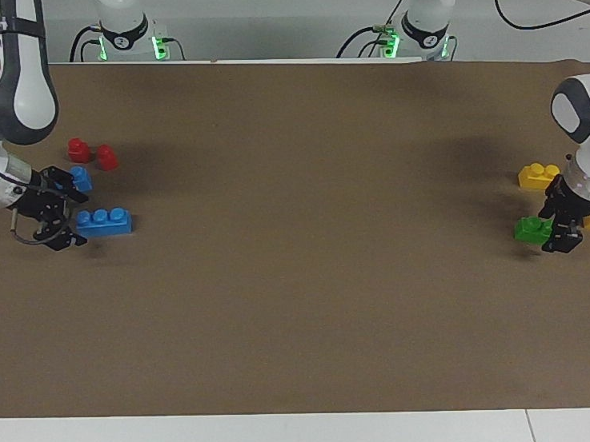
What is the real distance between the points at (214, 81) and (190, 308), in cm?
56.2
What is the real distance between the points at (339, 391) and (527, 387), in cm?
31.2
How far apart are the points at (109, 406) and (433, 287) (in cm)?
59.4
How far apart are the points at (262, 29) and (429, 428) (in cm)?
153.4
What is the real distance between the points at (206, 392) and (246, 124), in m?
0.570
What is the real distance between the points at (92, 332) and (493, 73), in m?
1.074
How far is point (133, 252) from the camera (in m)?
0.942
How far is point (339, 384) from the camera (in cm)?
81.0
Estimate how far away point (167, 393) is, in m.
0.800
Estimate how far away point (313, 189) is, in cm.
103.1
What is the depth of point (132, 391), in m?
0.800
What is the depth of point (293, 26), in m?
1.947
